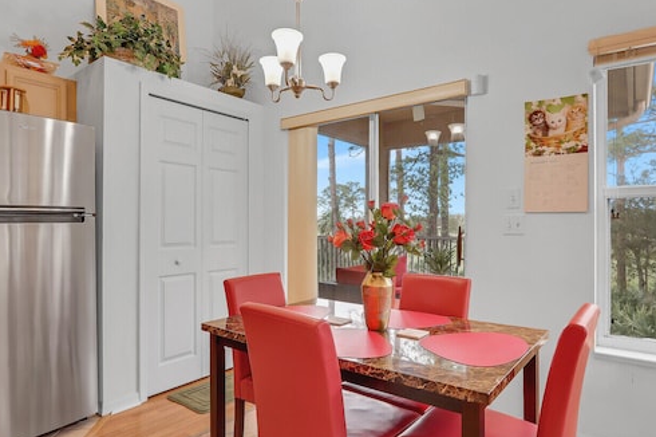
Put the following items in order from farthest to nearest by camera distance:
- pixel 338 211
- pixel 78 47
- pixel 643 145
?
pixel 338 211, pixel 78 47, pixel 643 145

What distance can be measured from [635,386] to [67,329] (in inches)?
117

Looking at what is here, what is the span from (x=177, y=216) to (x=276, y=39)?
5.54ft

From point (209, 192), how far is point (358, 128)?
1.22 m

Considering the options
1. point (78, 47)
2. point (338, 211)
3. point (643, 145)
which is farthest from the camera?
point (338, 211)

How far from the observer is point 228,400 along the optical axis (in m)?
3.00

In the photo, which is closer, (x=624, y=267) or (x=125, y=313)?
(x=624, y=267)

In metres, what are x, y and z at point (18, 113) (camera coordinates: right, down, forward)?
(-1.63, -0.56, 2.34)

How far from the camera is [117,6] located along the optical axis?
340cm

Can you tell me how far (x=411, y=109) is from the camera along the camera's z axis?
3045mm

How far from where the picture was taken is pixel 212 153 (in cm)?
339

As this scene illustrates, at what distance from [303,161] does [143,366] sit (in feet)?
6.06

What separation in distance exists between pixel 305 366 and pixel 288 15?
10.3ft

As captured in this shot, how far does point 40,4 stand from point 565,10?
131 inches

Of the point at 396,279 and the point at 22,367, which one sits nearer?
the point at 22,367

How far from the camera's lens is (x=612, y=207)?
2335mm

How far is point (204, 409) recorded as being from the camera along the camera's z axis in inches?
112

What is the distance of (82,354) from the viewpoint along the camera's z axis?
2611 millimetres

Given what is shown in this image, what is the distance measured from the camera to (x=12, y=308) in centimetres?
231

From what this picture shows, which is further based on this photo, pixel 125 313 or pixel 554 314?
pixel 125 313

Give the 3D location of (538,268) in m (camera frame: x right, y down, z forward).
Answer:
(1.16, 0.27, 2.47)

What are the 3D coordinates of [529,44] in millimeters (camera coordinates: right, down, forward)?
(1126, -970, 2466)

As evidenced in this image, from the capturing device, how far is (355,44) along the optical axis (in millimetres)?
3206
